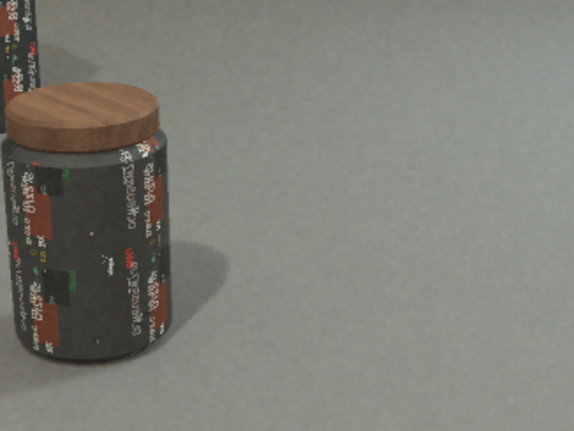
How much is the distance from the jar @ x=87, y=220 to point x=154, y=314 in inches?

Approximately 2.6 inches.

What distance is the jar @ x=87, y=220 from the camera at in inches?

Approximately 22.0 inches.

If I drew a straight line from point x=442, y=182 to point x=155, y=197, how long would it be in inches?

Approximately 12.1 inches.

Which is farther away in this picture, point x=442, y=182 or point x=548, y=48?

Point x=548, y=48.

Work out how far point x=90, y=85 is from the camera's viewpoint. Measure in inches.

Approximately 23.8 inches.

